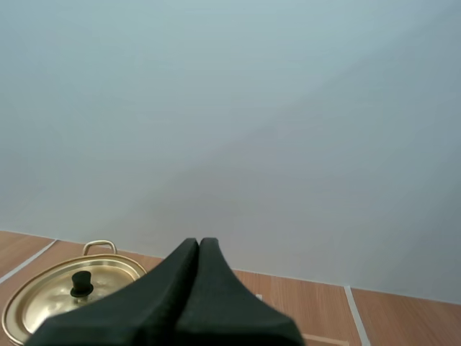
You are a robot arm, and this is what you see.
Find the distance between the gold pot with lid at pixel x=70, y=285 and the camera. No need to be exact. approximately 38cm
